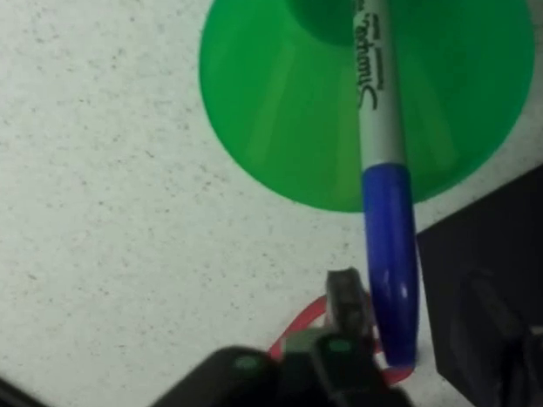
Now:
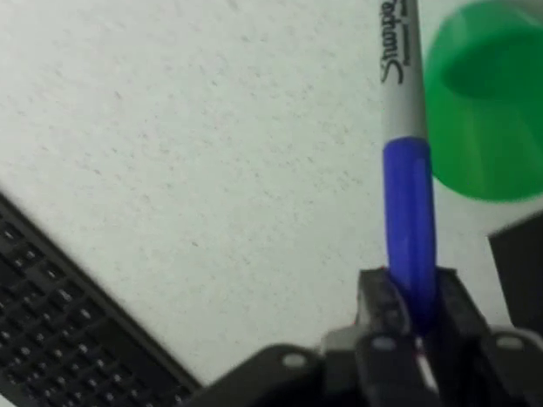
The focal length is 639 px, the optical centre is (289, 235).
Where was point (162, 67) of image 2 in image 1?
out of view
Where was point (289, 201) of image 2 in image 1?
[137, 212]
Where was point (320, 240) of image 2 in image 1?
[192, 259]
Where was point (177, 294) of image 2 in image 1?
[31, 337]
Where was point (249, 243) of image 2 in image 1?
[101, 270]
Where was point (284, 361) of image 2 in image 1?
on the gripper
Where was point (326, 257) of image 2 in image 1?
[206, 279]
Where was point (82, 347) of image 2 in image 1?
out of view
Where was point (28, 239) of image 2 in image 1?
out of view
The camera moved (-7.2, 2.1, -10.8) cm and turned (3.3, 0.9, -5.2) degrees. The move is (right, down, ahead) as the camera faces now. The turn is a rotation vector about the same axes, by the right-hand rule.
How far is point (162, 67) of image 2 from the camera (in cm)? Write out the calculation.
Same point in image 1: out of view, so can't triangulate
Depth ≈ 34.6 cm
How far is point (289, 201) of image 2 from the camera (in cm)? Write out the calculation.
Same point in image 1: (137, 212)
Lens distortion: small
With the camera's turn undone = (137, 212) rotated by (-3.3, -0.9, 5.2) degrees = (128, 235)
Parallax in x = 128 − 289 = -161 px
Pixels from centre = 128 − 289 = -161 px
Depth = (focal length × move right − pixels from centre × move ahead) / parallax = (639 × (-7.2) − (-161) × (-10.8)) / (-161) = (-4600.8 − 1738.8) / (-161) = -6339.6 / (-161) = 39.4 cm
